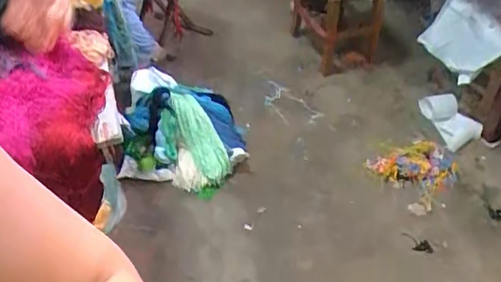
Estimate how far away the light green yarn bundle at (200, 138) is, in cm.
182.4
